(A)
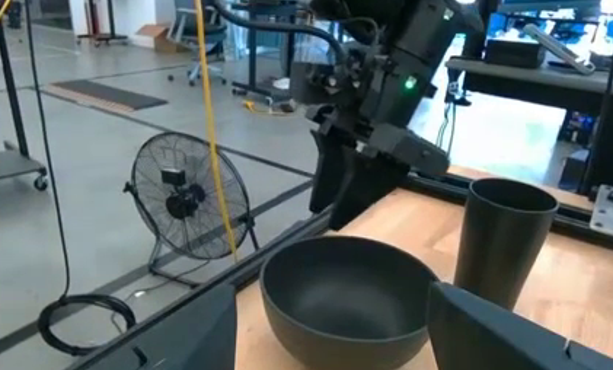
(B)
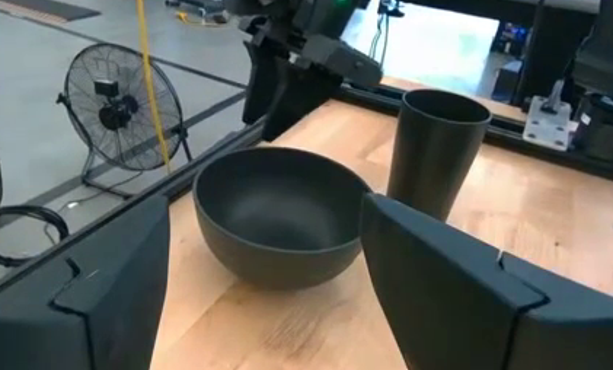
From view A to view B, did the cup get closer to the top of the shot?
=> Yes
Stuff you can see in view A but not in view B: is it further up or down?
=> Up
